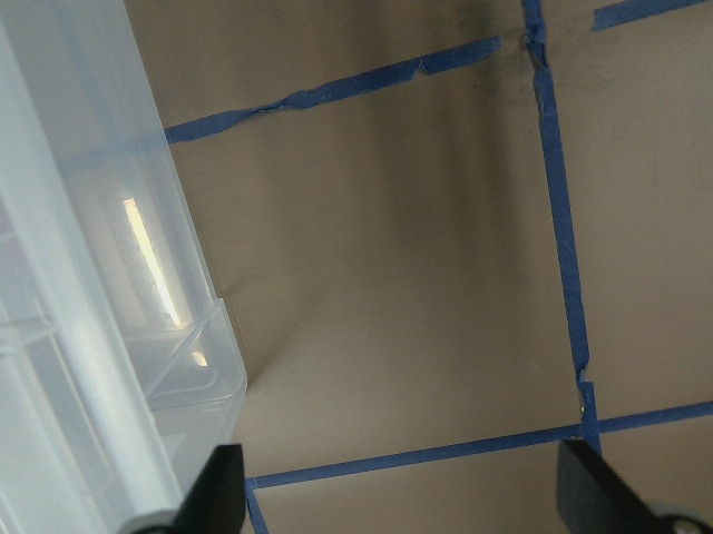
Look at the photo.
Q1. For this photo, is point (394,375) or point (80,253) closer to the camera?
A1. Point (80,253).

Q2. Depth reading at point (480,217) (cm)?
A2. 29.4 cm.

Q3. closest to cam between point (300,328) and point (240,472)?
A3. Point (240,472).

